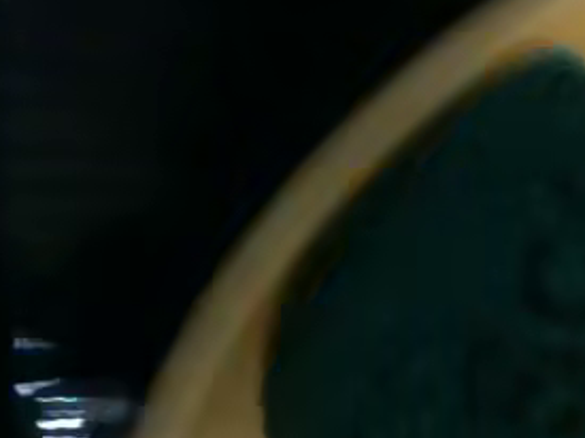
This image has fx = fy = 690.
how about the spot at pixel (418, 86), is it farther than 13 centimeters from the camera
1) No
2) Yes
1
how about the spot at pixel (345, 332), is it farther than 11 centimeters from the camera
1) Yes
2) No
2
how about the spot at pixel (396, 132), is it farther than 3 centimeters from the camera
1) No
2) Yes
2
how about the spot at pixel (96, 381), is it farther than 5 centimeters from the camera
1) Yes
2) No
1
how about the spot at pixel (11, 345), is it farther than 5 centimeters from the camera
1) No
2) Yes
2
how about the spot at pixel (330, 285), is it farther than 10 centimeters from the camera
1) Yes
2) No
2
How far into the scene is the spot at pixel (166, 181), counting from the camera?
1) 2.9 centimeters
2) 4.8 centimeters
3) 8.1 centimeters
3
